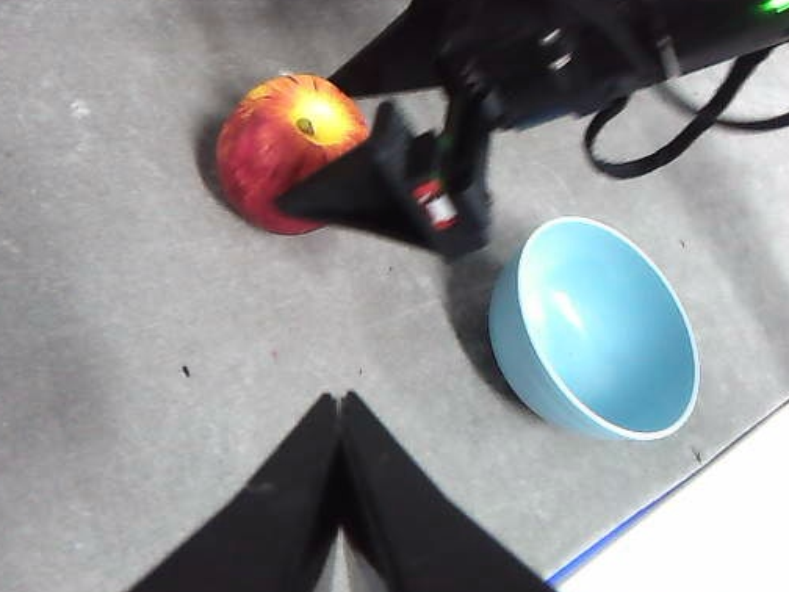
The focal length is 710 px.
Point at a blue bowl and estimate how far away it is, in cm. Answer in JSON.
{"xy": [590, 337], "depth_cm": 42.6}
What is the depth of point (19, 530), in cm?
25.7
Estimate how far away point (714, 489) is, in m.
0.437
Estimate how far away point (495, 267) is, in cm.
43.3
